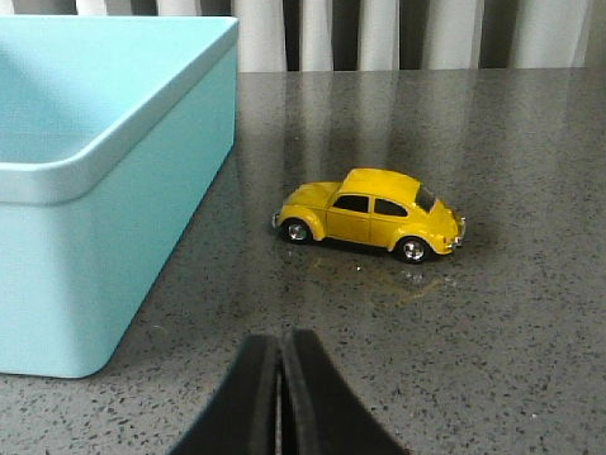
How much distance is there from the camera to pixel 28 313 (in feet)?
0.806

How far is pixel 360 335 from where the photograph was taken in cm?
29.7

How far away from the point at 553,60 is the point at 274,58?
33.0 centimetres

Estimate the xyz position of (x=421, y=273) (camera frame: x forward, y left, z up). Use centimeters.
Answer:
(34.4, -6.5, -2.5)

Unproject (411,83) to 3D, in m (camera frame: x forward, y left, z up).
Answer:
(0.688, -0.120, 0.160)

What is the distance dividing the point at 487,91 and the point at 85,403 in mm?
529

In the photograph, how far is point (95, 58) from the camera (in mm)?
512

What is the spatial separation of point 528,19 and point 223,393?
0.732 m

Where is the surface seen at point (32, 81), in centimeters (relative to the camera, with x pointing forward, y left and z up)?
(52.6, 23.0, 12.4)

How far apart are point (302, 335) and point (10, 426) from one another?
0.192 m

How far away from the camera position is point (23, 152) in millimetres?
508

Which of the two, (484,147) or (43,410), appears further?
(484,147)

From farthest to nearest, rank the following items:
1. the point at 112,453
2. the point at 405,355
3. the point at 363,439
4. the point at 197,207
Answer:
the point at 197,207, the point at 405,355, the point at 112,453, the point at 363,439

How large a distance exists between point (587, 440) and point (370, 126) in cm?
37.7

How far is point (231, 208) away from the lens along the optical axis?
41.9 centimetres

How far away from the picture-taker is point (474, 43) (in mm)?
738

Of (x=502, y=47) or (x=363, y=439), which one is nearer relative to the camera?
(x=363, y=439)

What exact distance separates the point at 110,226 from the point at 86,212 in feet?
0.086

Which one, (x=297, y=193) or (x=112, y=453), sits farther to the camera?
(x=297, y=193)

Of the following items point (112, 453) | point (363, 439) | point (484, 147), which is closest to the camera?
point (363, 439)

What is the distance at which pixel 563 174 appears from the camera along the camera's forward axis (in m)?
0.460

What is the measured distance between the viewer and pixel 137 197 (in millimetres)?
286

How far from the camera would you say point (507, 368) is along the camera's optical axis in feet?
0.904
